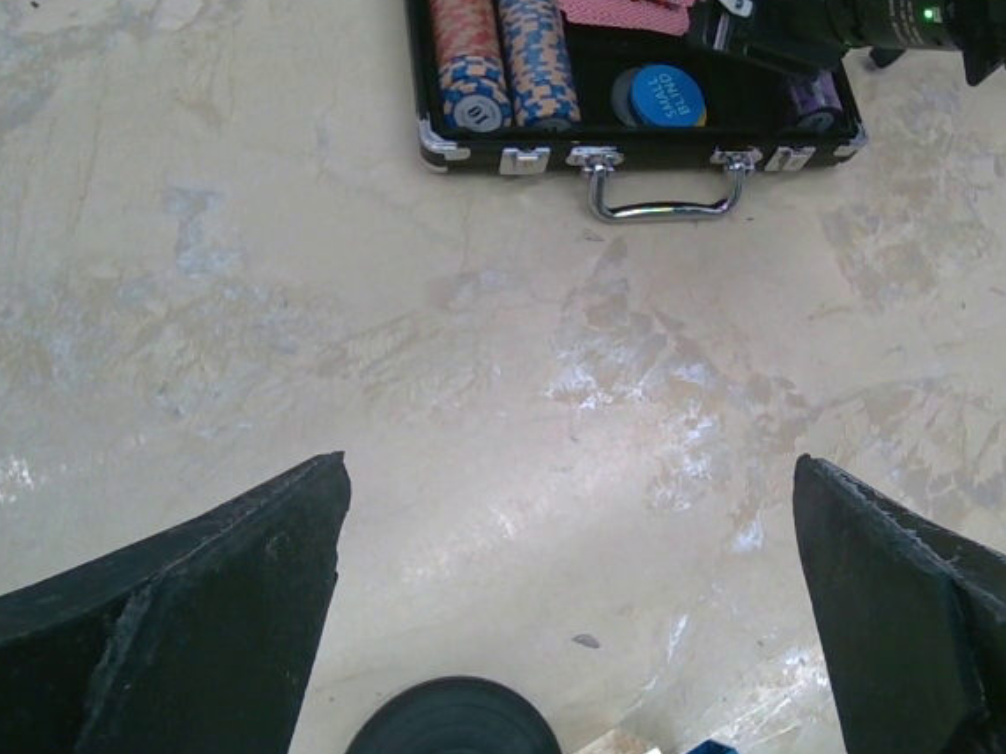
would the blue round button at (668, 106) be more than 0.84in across yes
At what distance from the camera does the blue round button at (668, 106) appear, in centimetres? Approximately 49.6cm.
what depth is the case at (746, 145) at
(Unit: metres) The camera is 0.485m from the case at (746, 145).
